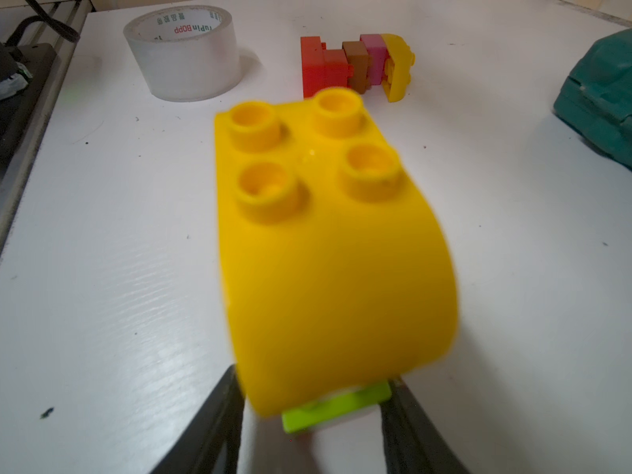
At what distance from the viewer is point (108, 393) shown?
0.11 metres

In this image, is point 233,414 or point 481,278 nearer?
point 233,414

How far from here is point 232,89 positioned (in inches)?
9.89

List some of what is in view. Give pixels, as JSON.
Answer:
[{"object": "yellow brick", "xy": [319, 245]}]

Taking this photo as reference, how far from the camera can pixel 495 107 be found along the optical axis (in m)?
0.23

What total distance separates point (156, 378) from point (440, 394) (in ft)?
0.39

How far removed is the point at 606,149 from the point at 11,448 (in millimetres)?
356

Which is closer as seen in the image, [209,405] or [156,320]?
[209,405]

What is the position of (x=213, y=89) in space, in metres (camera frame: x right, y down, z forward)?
(-0.096, -0.129, 0.244)

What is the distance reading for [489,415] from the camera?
0.11 m

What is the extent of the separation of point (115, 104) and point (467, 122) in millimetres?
306

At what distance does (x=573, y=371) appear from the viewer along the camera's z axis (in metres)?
0.12

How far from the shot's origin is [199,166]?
18.6 cm

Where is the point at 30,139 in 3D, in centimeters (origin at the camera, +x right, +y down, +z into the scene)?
(-22.3, -7.1, 20.1)

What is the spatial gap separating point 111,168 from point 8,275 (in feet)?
0.27

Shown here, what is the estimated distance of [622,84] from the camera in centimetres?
17.9

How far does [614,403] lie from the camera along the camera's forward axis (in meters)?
0.11

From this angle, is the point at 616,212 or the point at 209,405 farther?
the point at 616,212
